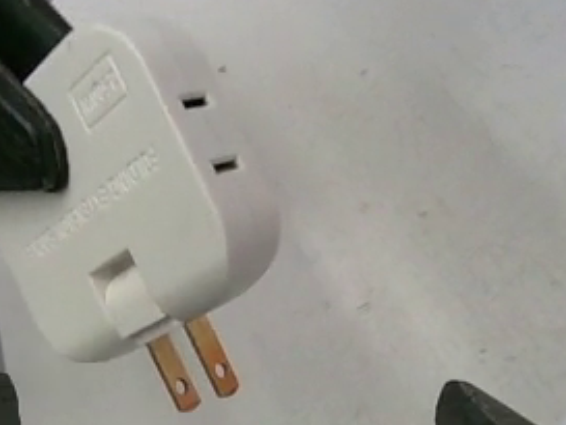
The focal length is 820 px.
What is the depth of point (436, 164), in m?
0.34
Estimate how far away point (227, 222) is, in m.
0.14
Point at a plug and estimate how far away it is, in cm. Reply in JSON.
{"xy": [160, 233], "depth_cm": 15.0}
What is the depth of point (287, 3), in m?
0.46
